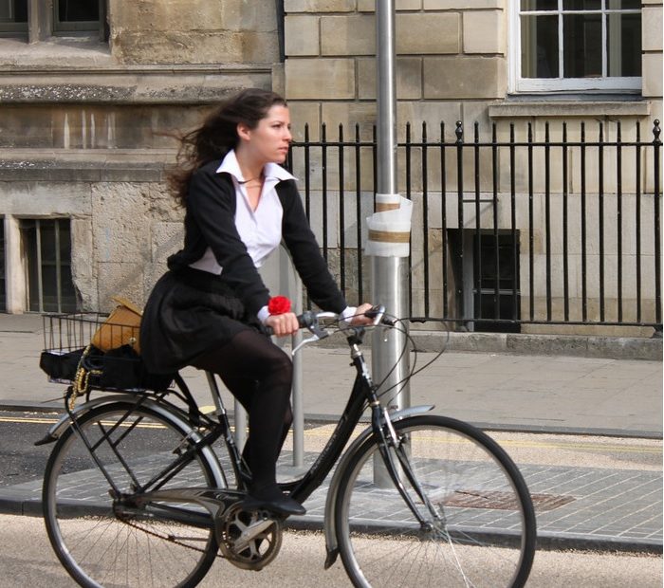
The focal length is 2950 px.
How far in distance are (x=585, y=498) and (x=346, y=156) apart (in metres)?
13.8

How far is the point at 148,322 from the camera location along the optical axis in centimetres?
1008

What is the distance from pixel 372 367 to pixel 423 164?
10.4 metres

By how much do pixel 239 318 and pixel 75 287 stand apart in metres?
18.9

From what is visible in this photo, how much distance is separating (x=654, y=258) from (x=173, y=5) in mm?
6052

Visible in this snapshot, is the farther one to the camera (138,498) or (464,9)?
(464,9)

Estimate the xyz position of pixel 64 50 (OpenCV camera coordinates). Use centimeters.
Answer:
(-267, -243, 2948)

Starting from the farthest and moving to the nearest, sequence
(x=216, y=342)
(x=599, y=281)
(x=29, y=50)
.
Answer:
1. (x=29, y=50)
2. (x=599, y=281)
3. (x=216, y=342)

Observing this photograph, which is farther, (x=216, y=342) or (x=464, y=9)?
(x=464, y=9)

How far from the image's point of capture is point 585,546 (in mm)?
11766

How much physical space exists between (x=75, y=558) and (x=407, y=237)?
2.57 m

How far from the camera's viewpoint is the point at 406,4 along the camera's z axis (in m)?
26.2

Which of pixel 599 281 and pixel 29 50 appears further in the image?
pixel 29 50

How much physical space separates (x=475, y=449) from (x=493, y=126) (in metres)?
15.5

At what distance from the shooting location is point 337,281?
1061 inches

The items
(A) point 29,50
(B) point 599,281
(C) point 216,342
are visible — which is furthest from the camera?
(A) point 29,50

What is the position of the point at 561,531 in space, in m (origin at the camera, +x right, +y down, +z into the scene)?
(0.93, 0.97, 11.99)

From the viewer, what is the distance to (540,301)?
26.2 m

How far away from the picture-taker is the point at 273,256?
13430mm

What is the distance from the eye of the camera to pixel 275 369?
9.76m

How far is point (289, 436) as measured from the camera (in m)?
17.2

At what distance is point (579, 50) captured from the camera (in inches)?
1054

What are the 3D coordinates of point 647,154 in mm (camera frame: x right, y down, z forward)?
(2698, -1197, 25250)
